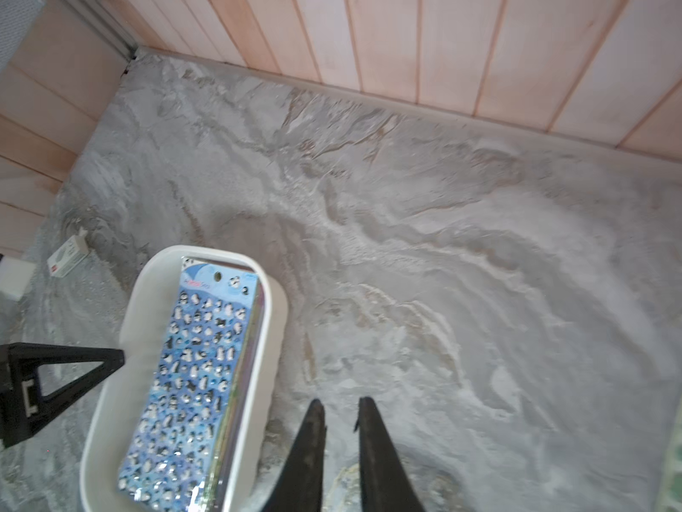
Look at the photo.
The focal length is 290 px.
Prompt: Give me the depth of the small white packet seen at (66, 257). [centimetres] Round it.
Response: approximately 44 centimetres

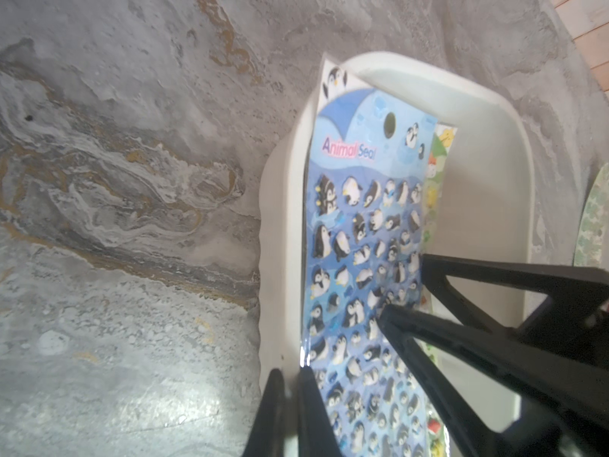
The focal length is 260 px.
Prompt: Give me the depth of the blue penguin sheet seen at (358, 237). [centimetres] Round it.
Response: approximately 12 centimetres

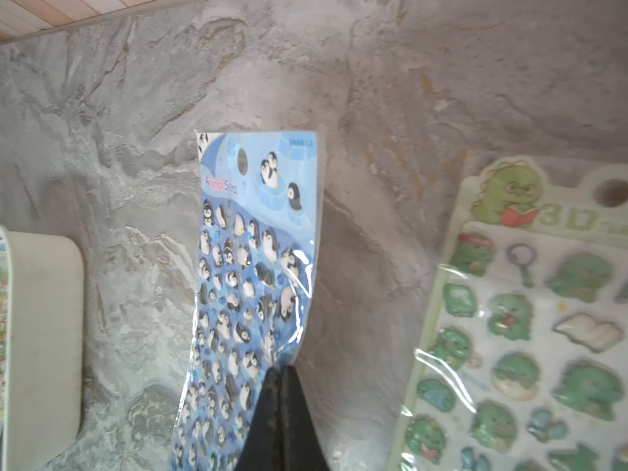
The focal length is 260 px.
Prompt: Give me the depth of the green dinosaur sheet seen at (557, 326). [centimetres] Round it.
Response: approximately 12 centimetres

